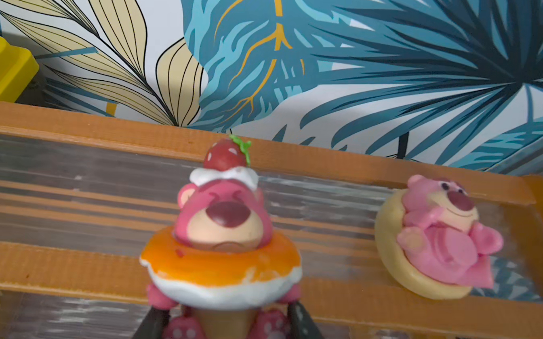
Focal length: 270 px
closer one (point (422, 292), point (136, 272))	Point (136, 272).
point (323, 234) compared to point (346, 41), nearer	Point (323, 234).
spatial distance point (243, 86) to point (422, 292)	34.8 centimeters.
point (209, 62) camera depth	40.3 centimeters.
